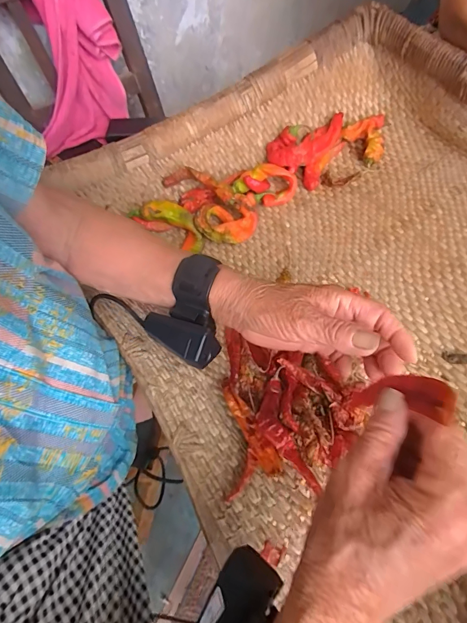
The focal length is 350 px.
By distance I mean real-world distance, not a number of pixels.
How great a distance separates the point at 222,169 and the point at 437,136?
336mm

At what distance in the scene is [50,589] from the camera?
0.302 metres

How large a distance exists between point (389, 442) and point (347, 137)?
18.05 inches

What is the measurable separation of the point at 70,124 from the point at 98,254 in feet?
1.481

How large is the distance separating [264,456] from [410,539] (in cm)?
18.2

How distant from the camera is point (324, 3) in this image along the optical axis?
1009mm

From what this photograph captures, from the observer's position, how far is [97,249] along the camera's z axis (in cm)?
31.7

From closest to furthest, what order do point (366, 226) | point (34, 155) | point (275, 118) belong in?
point (34, 155), point (366, 226), point (275, 118)

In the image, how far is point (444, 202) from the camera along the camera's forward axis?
0.461 meters

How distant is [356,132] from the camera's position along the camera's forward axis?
50.7 centimetres

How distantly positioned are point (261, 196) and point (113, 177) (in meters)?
0.201

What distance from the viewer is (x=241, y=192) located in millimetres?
475

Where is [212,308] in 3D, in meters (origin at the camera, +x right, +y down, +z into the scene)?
(-0.017, -0.004, 0.303)

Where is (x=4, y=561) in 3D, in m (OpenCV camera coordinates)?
(-0.180, 0.195, 0.305)

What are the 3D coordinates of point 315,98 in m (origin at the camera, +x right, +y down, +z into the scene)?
(0.129, -0.333, 0.519)

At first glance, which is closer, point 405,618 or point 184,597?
point 405,618

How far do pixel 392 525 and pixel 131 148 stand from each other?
0.472 metres

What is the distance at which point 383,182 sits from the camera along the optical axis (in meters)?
0.496

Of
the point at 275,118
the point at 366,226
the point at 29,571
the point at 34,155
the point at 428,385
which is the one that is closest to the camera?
the point at 428,385

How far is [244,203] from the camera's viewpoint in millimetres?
466

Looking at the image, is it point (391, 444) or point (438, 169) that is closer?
point (391, 444)

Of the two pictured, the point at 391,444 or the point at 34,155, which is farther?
the point at 34,155

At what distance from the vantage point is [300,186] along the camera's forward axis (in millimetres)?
505
